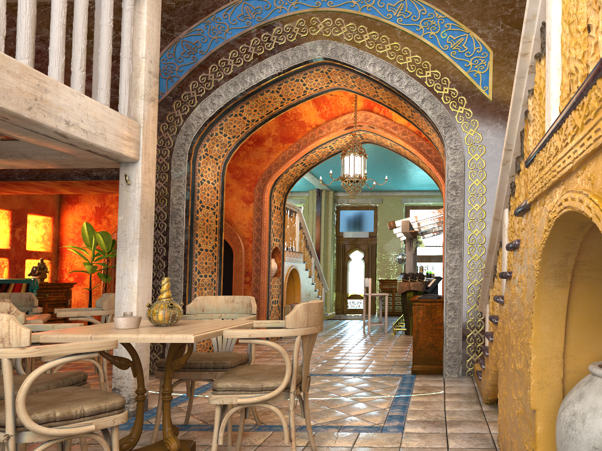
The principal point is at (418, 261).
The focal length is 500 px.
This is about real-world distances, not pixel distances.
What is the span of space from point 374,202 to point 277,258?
7.29 m

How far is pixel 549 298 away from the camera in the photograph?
7.94ft

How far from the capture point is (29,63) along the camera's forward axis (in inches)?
142

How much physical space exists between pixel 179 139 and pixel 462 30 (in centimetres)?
418

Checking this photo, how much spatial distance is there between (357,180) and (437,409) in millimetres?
5311

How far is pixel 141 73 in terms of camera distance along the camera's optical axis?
193 inches

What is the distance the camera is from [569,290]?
240 cm

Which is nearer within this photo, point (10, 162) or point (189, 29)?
point (10, 162)

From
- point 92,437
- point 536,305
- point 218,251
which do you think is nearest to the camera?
point 536,305

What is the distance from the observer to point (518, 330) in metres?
3.07

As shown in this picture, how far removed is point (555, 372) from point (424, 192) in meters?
15.7

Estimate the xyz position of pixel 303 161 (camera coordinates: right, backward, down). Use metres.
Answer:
(-2.54, -10.61, -2.12)

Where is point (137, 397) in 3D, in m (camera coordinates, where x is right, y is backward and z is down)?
(-1.92, -3.40, 0.93)

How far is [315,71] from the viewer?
7.29 meters

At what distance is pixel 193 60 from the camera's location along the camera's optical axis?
7067mm

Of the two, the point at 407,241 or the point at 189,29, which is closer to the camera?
the point at 189,29

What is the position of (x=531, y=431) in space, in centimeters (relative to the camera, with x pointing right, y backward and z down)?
(58, -260, 89)

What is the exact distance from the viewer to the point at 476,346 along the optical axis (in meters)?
6.80

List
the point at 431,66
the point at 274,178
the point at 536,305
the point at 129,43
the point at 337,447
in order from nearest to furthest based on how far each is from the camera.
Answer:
the point at 536,305 < the point at 337,447 < the point at 129,43 < the point at 431,66 < the point at 274,178

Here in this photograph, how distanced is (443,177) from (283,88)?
12.3 feet

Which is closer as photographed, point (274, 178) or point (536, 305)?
point (536, 305)

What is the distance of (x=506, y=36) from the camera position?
6927mm

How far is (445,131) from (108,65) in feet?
12.8
